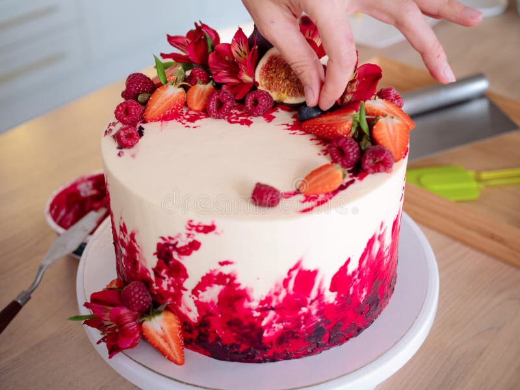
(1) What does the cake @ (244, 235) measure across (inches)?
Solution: My estimate is 8.0 inches.
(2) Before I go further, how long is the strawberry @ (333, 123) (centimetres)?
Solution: Estimated 3.7 centimetres.
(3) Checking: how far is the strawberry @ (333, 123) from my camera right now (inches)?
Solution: Looks like 22.3 inches.
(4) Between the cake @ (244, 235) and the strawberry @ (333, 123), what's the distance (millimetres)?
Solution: My estimate is 101 millimetres.
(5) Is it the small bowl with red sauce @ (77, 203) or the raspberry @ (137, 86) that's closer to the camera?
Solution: The raspberry is closer to the camera.
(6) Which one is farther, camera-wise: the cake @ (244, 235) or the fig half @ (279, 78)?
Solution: The fig half sits farther back.
